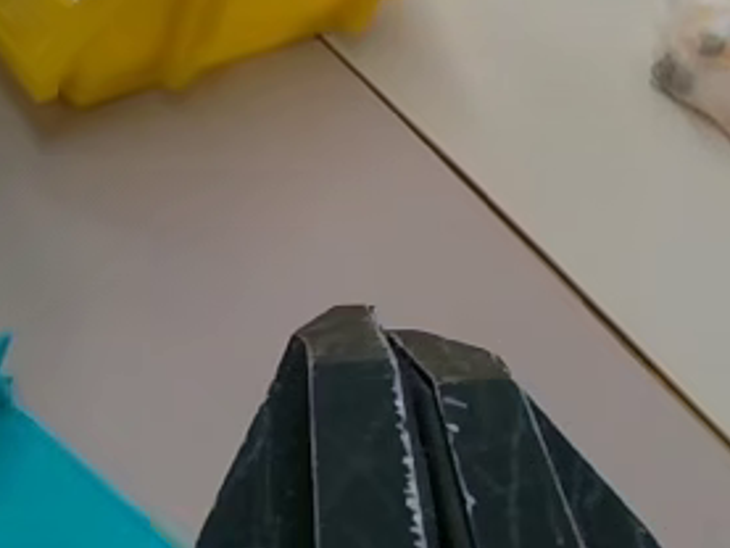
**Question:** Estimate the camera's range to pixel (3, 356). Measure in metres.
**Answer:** The camera is 0.269 m from pixel (3, 356).

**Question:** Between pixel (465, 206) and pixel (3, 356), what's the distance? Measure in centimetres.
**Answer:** They're about 17.2 cm apart.

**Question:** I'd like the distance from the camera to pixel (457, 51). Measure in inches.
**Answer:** Roughly 16.8 in from the viewpoint.

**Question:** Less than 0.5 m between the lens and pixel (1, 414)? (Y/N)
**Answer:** Y

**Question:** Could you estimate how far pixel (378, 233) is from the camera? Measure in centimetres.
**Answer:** Approximately 34.9 cm.

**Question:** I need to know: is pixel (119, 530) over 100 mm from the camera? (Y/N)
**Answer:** Y

